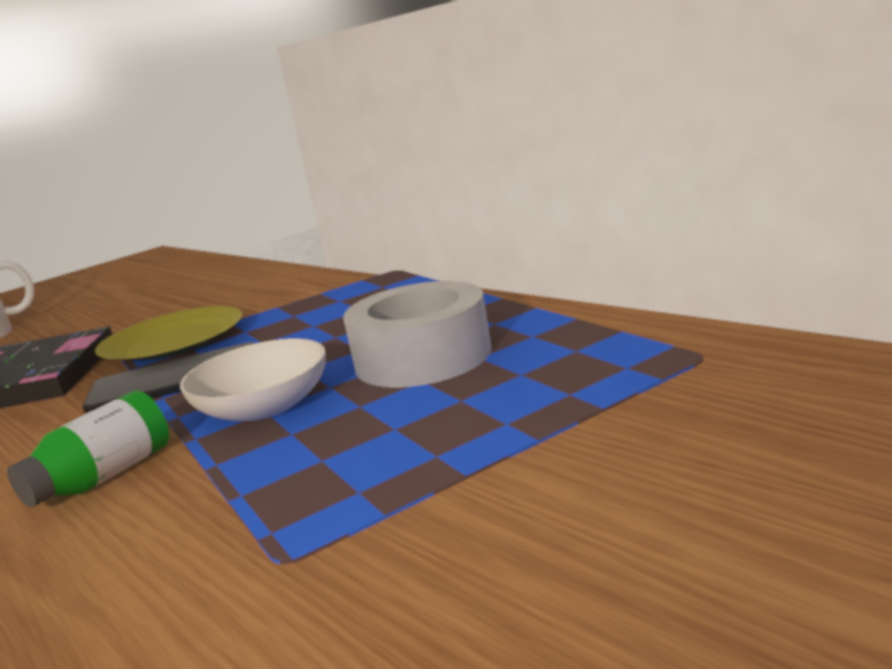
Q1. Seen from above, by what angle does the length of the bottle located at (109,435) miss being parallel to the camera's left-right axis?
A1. 56°

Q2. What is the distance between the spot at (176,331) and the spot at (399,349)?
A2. 35.9 centimetres

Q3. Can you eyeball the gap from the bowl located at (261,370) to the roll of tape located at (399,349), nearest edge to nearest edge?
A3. 2.2 centimetres

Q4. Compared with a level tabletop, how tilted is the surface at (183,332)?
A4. 1°

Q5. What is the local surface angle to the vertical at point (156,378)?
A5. 90°

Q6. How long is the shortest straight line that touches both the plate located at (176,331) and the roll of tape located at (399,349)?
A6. 17.5 centimetres

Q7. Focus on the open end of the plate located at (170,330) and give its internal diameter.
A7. 14.4 centimetres

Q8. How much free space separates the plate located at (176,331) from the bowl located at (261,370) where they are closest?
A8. 11.7 centimetres

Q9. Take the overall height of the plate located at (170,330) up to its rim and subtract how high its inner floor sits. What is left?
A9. 1.1 centimetres

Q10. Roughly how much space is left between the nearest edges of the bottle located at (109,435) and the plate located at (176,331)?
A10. 16.0 centimetres

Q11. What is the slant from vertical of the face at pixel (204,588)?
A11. 90°

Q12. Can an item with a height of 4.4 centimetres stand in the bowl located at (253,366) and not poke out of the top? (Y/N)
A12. N

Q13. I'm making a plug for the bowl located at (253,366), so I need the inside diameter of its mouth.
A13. 10.7 centimetres

